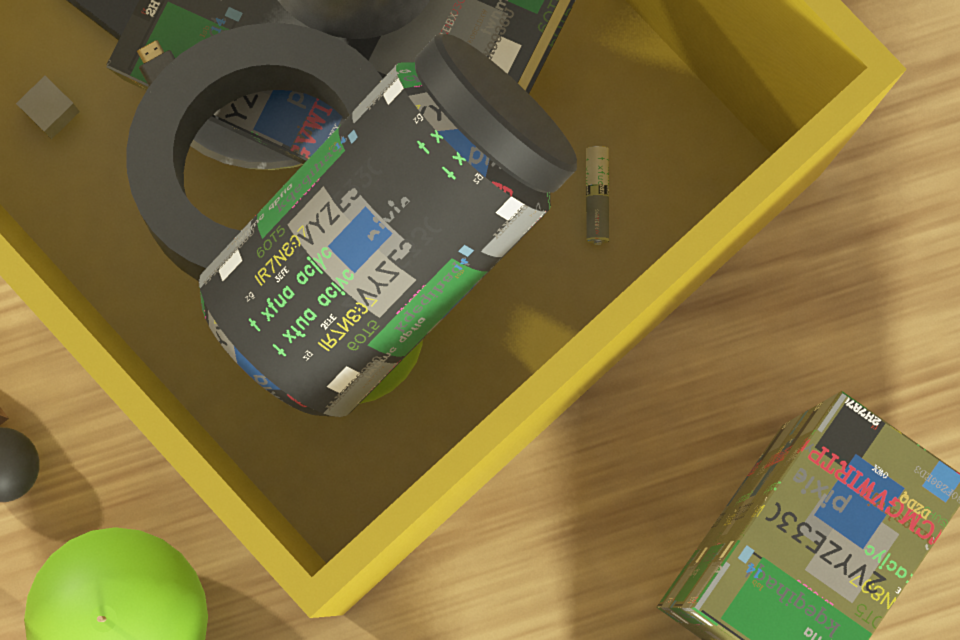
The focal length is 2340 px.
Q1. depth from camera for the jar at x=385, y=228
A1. About 86.0 centimetres

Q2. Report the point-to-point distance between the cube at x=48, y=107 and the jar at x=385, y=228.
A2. About 27.6 centimetres

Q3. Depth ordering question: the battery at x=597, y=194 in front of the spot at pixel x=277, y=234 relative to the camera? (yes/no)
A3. No

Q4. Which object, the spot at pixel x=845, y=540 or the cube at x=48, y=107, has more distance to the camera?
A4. The cube at x=48, y=107

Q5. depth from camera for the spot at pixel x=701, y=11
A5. About 100.5 centimetres

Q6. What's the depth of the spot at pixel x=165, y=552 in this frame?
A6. About 101.9 centimetres

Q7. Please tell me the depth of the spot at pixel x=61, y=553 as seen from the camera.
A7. About 101.7 centimetres

